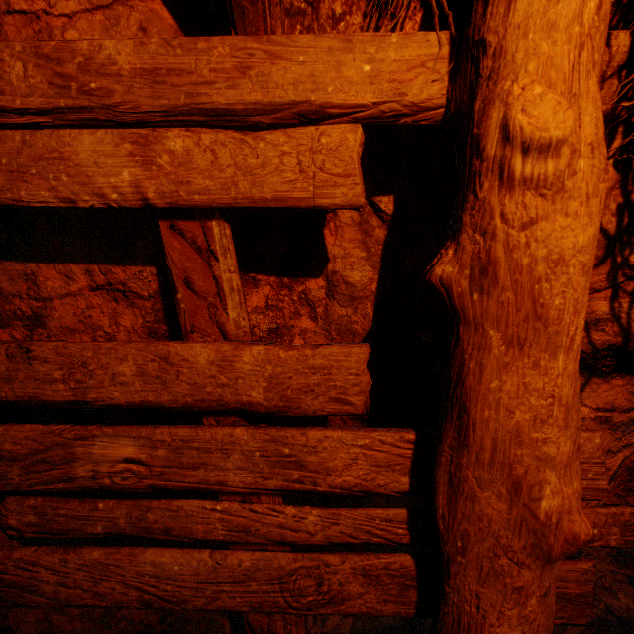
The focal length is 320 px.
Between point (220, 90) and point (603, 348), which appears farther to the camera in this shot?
point (603, 348)

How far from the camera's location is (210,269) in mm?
1146

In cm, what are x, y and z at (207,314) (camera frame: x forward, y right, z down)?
(116, -40, -1)

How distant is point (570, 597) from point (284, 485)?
3.67ft

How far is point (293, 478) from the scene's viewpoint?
114 centimetres

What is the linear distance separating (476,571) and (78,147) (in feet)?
5.84

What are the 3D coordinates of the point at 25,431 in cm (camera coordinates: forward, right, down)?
(115, -106, 41)

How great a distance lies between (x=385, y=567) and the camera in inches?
45.8

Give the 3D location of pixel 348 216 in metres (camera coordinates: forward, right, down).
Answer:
(1.49, 0.15, -0.47)

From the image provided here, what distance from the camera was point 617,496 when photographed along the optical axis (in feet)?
6.05

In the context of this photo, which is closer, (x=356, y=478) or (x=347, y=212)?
(x=356, y=478)

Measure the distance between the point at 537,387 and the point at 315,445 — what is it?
0.70m

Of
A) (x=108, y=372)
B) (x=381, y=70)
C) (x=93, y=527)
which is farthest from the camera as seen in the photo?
(x=93, y=527)

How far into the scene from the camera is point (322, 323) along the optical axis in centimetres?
163

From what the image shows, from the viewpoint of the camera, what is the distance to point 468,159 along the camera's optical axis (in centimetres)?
84

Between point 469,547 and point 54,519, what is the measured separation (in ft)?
4.73

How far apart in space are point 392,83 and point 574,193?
0.62 metres

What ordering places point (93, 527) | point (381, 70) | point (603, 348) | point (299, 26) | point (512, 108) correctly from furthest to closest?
1. point (603, 348)
2. point (299, 26)
3. point (93, 527)
4. point (381, 70)
5. point (512, 108)

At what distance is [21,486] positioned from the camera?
117 centimetres

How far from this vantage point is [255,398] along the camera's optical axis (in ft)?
3.59

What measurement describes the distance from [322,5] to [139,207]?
108cm

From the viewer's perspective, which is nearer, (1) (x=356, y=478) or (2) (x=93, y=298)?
(1) (x=356, y=478)

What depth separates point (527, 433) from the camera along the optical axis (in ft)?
2.65
